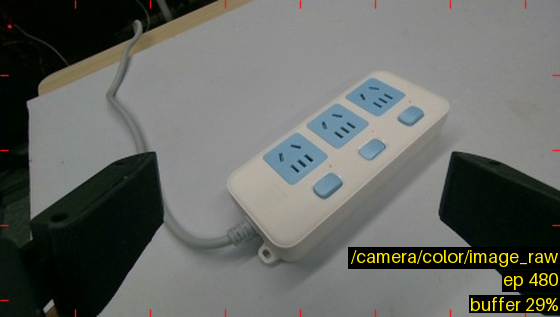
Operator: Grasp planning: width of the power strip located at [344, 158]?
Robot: ~7.3 cm
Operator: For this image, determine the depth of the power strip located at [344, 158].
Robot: ~19.4 cm
